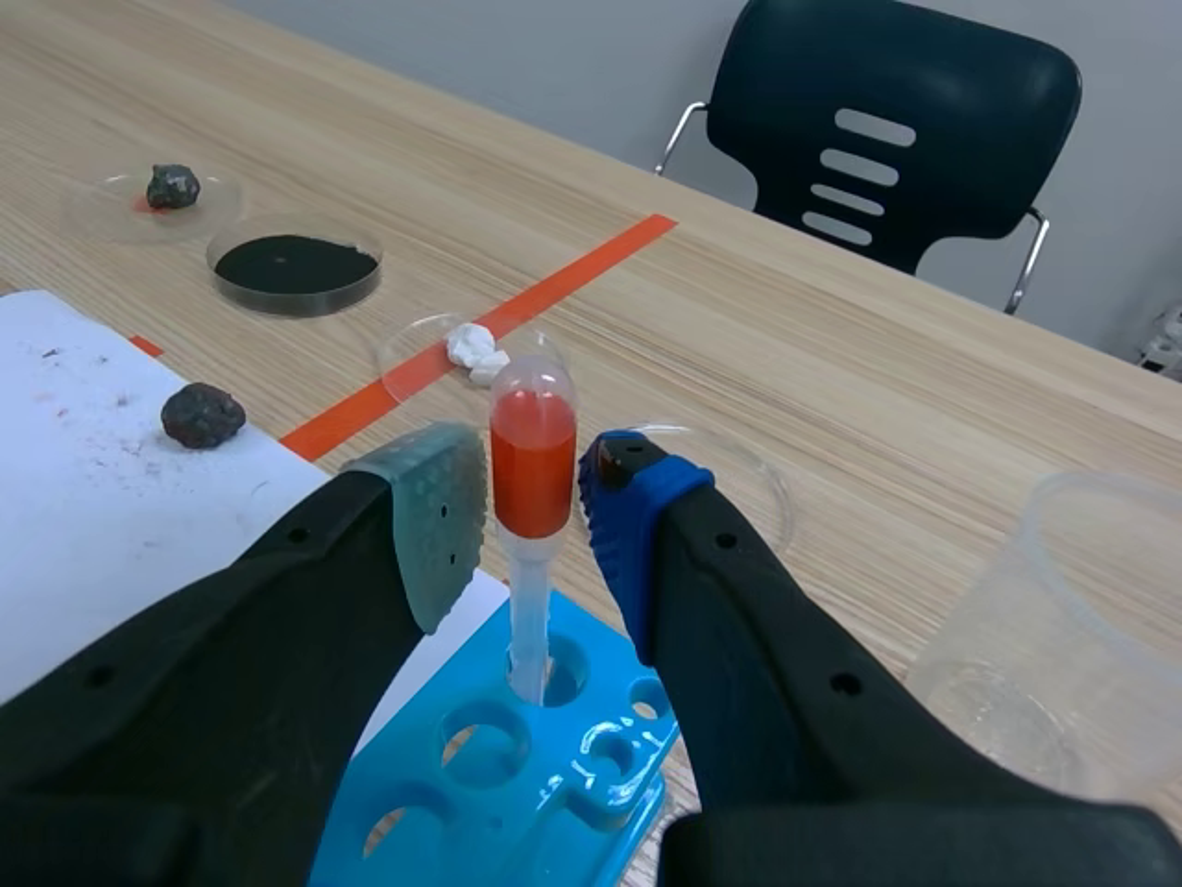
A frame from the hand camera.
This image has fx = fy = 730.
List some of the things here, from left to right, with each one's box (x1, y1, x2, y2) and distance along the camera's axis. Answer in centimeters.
- white paper sheet: [0, 292, 506, 741], 25.8 cm
- petri dish: [65, 164, 242, 244], 41.2 cm
- petri dish: [207, 213, 382, 318], 39.2 cm
- red tape strip: [281, 214, 676, 460], 31.0 cm
- petri dish: [375, 312, 571, 431], 33.3 cm
- white clay lump: [447, 323, 510, 388], 34.4 cm
- petri dish: [624, 421, 794, 554], 32.3 cm
- black plastic chair: [656, 0, 1082, 314], 95.5 cm
- clear plastic cup: [907, 473, 1182, 800], 17.7 cm

